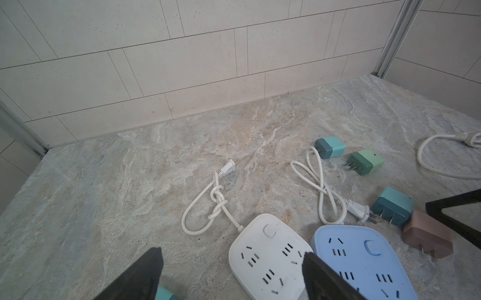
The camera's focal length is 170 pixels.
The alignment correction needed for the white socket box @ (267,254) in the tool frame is 5 cm right and 12 cm down.
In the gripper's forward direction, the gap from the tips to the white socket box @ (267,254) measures 9 cm.
